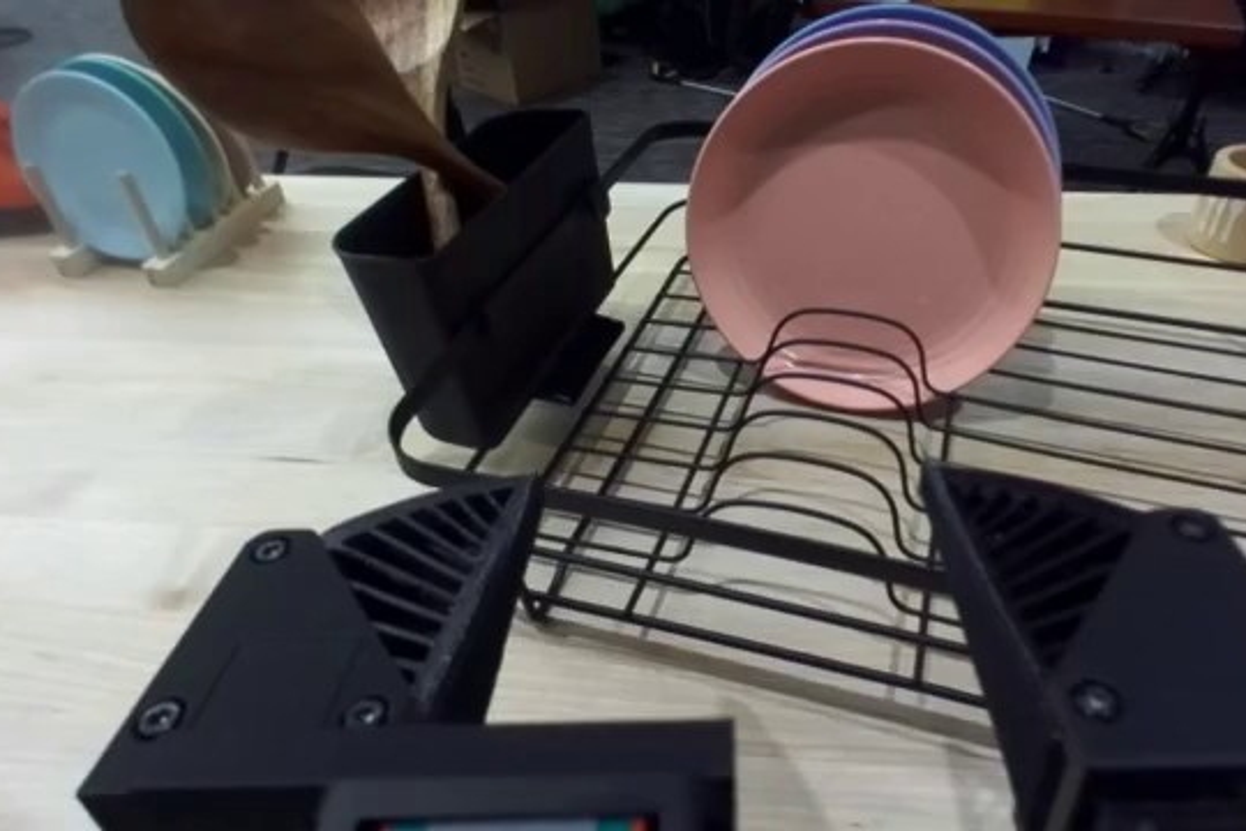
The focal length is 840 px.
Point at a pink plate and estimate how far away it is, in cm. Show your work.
Pixel: (868, 231)
Edge pixels: (686, 210), (1060, 210)
Apparent size = 1060 - 686 = 374 px
True size: about 17.3 cm
Distance from the camera = focal length * true size / apparent size = 840 * 17.3 / 374 = 38.9 cm
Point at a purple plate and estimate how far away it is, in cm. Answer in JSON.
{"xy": [954, 40], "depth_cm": 37.4}
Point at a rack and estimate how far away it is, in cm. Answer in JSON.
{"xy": [1173, 472], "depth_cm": 40.1}
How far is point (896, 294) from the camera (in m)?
0.418
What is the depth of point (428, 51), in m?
0.364
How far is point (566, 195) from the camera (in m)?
0.400
